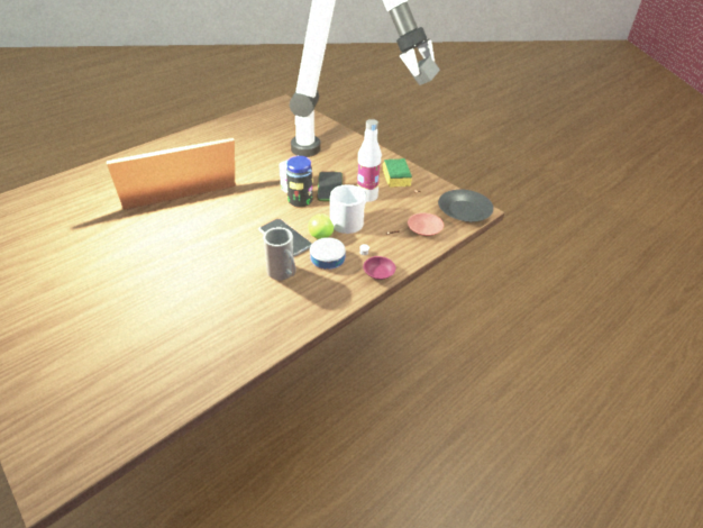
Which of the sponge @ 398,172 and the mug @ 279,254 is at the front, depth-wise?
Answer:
the mug
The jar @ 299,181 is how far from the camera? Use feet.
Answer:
about 4.5ft
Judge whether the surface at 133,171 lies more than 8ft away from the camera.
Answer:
no
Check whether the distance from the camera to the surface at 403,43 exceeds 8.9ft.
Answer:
no
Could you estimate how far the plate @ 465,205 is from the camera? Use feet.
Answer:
about 4.8ft
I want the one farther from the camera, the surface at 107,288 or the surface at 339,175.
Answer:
the surface at 339,175
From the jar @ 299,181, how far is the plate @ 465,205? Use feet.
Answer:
about 1.5ft
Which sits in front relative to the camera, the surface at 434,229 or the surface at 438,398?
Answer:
the surface at 434,229
